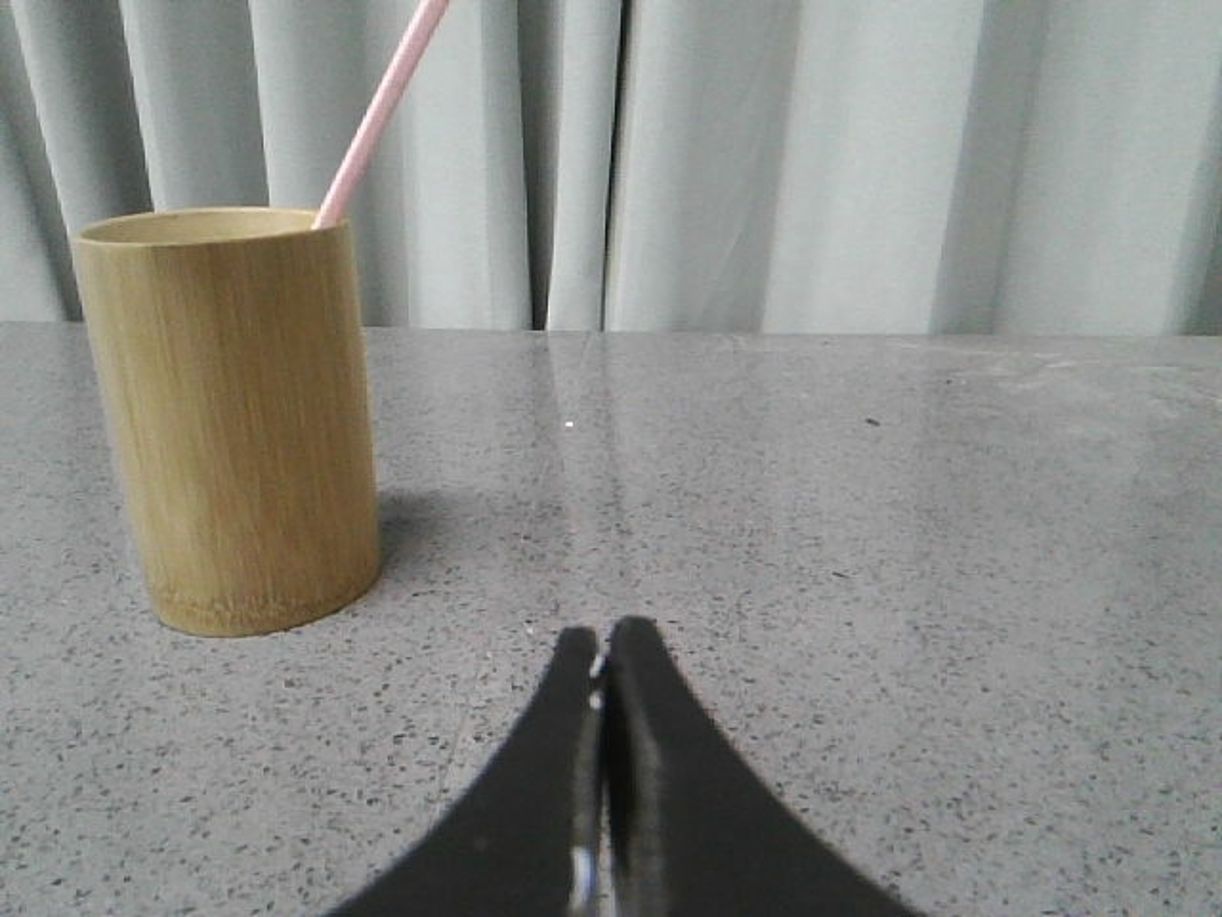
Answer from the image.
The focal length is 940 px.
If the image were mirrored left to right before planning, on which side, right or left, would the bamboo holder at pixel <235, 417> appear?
right
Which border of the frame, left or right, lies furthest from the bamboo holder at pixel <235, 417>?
right
